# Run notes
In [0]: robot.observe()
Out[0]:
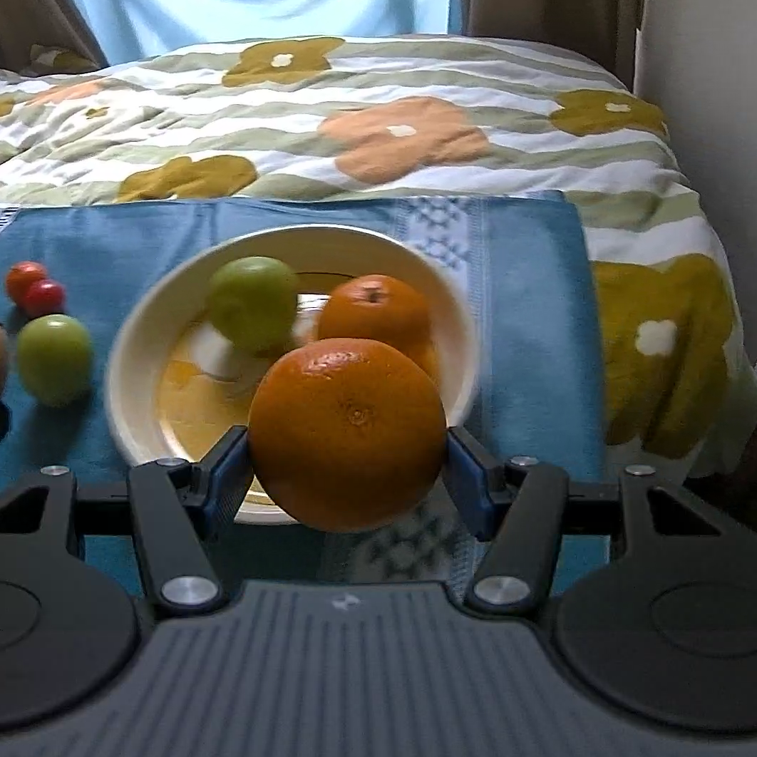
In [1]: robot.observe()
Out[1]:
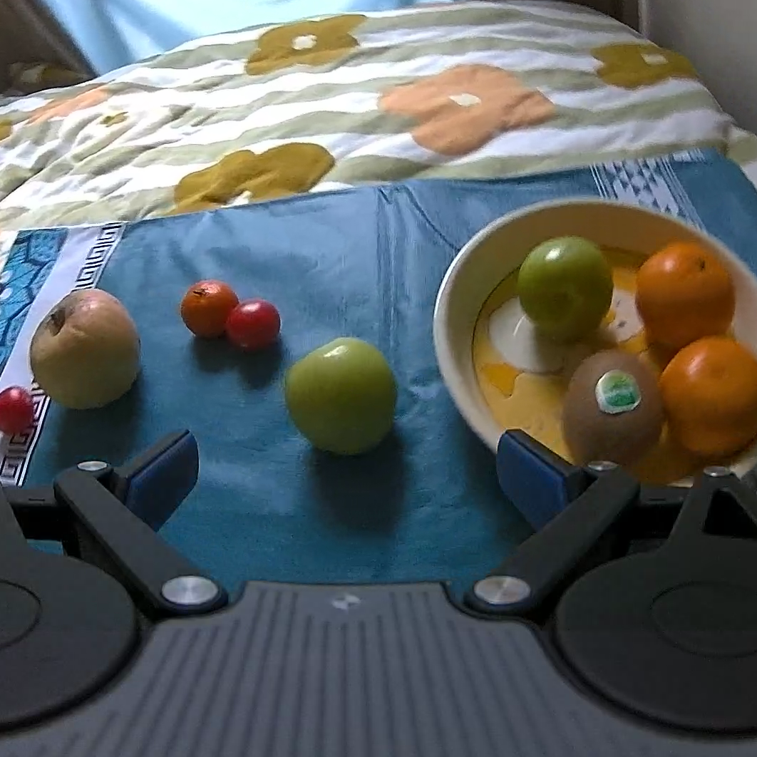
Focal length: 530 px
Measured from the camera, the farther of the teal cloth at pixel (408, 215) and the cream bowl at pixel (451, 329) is the teal cloth.
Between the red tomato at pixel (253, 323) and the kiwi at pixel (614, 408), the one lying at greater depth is the red tomato.
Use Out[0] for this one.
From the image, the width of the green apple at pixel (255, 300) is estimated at 2.0 inches.
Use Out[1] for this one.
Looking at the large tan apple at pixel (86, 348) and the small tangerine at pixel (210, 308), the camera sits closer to the large tan apple.
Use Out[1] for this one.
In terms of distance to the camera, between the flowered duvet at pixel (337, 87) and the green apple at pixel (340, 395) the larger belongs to the flowered duvet.
